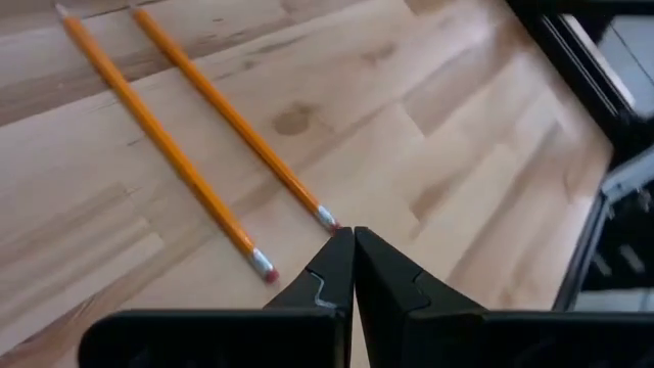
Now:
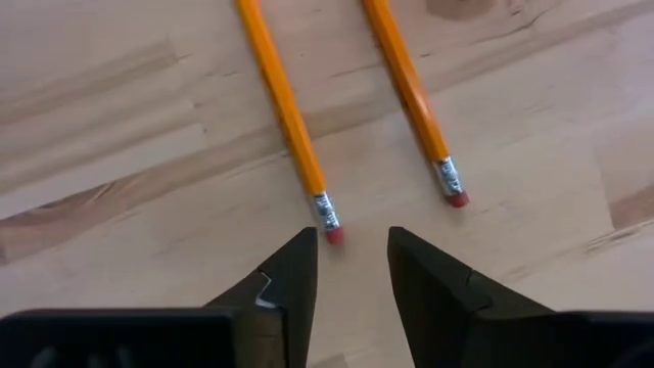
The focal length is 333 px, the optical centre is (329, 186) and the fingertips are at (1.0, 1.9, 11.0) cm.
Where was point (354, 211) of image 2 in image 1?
[279, 257]
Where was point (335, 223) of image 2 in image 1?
[270, 267]
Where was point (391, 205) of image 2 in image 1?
[299, 247]
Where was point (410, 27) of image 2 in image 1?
[272, 142]
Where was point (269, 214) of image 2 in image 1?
[223, 279]
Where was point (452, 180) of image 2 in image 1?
[328, 219]
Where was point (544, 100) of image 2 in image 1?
[355, 164]
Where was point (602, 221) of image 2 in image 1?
[411, 218]
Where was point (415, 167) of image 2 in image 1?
[305, 220]
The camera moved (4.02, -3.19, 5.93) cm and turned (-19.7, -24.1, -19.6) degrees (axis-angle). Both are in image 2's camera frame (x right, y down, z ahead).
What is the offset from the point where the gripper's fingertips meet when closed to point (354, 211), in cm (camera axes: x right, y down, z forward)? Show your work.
Match in image 1: (279, 257)
Lens distortion: small
Without the rotation = (279, 257) rotated by (19.7, 24.1, 19.6) degrees = (419, 145)
Shift in y = 145 - 211 = -66 px
Pixels from centre = 145 - 186 = -41 px
Depth = (focal length * move down - pixels from centre * move ahead) / shift = (333 * (-3.19) - (-41) * 5.93) / (-66) = (-1062.27 - (-243.13)) / (-66) = -819.14 / (-66) = 12.4 cm
Right of the camera = (x - centre x) * depth / focal length = (354 - 329) * 12.4 / 333 = 0.9 cm
Down from the camera = (y - centre y) * depth / focal length = (211 - 186) * 12.4 / 333 = 0.9 cm
From the fingertips = (right, down, depth) - fingertips = (0.9, 0.9, 12.4) - (1.0, 1.9, 11.0) = (-0.1, -1.0, 1.4) cm
Is that point where the fingertips would close? no
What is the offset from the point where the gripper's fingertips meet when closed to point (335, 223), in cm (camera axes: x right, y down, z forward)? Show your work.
Match in image 1: (270, 267)
Lens distortion: small
Without the rotation = (270, 267) rotated by (19.7, 24.1, 19.6) degrees = (407, 152)
Shift in x = 407 - 335 = 72 px
Pixels from centre = 407 - 329 = 78 px
Depth = (focal length * move right - pixels from centre * move ahead) / shift = (333 * 4.02 - 78 * 5.93) / 72 = (1338.66 - 462.54) / 72 = 876.12 / 72 = 12.2 cm
Right of the camera = (x - centre x) * depth / focal length = (335 - 329) * 12.2 / 333 = 0.2 cm
Down from the camera = (y - centre y) * depth / focal length = (223 - 186) * 12.2 / 333 = 1.4 cm
From the fingertips = (right, down, depth) - fingertips = (0.2, 1.4, 12.2) - (1.0, 1.9, 11.0) = (-0.8, -0.5, 1.2) cm
Is that point where the fingertips would close? maybe
